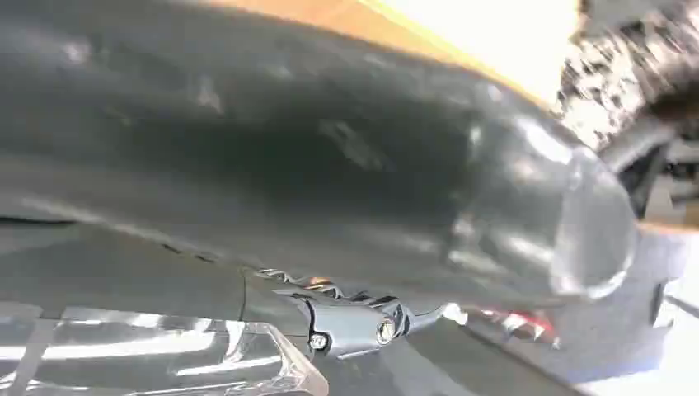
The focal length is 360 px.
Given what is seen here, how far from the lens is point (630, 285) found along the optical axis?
2.509 m
